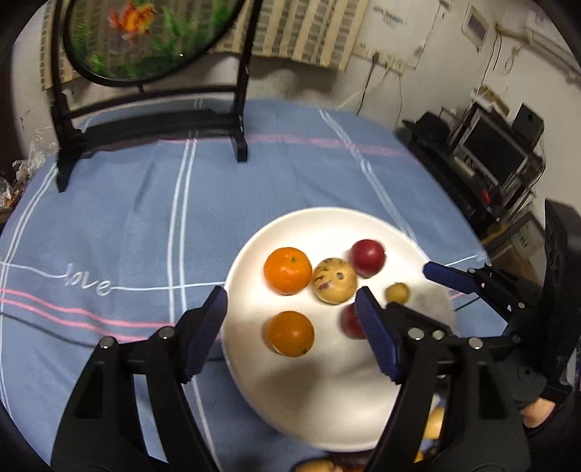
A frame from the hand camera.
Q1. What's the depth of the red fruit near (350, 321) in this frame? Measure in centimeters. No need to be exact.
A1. 18

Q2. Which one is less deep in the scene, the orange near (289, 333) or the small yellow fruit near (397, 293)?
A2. orange

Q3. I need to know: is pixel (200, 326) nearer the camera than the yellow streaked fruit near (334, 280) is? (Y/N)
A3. Y

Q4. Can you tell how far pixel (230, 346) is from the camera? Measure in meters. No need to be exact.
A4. 0.15

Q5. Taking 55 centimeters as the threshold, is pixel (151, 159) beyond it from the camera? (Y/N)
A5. N

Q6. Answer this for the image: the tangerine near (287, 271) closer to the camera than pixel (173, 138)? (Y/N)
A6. Y

